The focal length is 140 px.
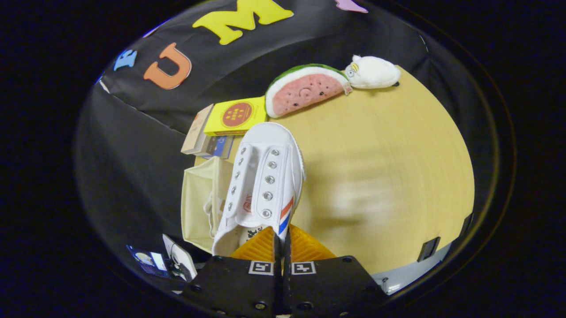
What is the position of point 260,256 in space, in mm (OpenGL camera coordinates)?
(-20, -79, -79)

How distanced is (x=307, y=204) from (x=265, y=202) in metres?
0.23

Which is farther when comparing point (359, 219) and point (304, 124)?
point (304, 124)

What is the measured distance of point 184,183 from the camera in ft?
1.18

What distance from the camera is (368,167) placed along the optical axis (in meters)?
0.30

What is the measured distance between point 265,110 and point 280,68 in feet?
0.93

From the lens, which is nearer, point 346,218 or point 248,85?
point 346,218

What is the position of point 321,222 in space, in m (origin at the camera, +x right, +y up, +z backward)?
(0.080, -0.165, -0.300)

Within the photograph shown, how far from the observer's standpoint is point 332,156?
0.36m

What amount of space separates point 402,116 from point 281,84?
15.03 inches

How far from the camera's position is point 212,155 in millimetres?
543

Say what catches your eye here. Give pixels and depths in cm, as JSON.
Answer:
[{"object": "white shoe", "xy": [261, 185], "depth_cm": 13.4}, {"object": "box", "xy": [199, 207], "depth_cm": 37.5}]

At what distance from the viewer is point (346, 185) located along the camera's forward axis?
310 mm

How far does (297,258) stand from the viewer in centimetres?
7.8

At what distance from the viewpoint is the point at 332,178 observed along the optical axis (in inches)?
13.14

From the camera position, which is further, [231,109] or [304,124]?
[231,109]

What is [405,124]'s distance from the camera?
28.1 centimetres

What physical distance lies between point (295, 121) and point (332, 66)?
1.336ft
